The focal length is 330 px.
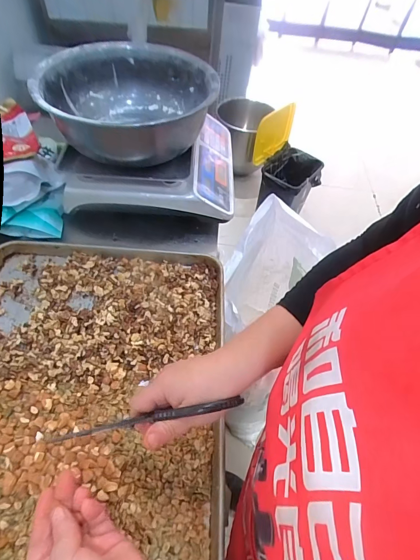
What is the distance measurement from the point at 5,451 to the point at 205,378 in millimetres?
294

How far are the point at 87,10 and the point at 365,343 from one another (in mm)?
1441

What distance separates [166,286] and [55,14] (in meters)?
1.214

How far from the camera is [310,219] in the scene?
2.050 meters

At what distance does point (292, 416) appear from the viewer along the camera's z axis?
0.751ft

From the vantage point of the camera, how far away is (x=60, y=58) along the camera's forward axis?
1.950 ft

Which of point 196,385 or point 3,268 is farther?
point 3,268

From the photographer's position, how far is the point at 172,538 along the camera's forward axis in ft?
1.243

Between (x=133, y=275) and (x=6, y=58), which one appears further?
(x=6, y=58)

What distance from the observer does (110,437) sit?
430 mm

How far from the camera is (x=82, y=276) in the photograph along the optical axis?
1.873 ft

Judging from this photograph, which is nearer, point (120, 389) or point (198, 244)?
point (120, 389)

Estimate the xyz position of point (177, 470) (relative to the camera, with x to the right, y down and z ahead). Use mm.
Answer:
(-41, 241, 418)

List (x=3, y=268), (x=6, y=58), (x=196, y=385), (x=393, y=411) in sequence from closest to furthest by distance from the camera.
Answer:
(x=393, y=411) → (x=196, y=385) → (x=3, y=268) → (x=6, y=58)

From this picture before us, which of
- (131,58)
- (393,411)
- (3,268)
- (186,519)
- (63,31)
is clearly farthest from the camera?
(63,31)

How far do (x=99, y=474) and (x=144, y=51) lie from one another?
734 millimetres

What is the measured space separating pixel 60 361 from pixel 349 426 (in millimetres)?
426

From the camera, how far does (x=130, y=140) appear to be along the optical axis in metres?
0.551

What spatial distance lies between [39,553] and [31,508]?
0.447 ft

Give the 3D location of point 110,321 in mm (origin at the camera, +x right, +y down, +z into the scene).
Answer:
(-156, 66, 518)

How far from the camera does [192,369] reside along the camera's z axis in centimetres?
32.5

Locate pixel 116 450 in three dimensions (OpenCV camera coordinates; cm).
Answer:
(-11.9, 21.8, 42.2)

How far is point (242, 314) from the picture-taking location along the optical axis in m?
1.170
